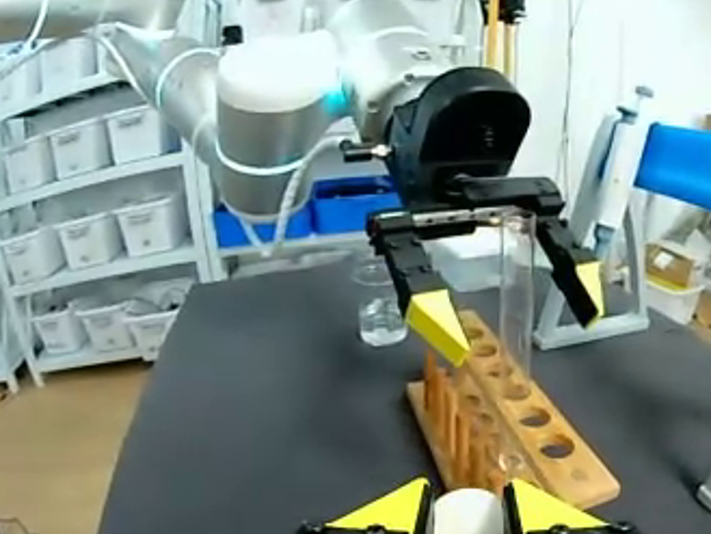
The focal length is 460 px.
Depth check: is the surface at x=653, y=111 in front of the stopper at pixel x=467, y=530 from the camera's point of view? Nope
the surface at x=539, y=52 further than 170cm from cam Yep
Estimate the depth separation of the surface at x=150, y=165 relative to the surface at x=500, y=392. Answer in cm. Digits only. 150.3
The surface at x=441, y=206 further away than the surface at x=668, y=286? Nope
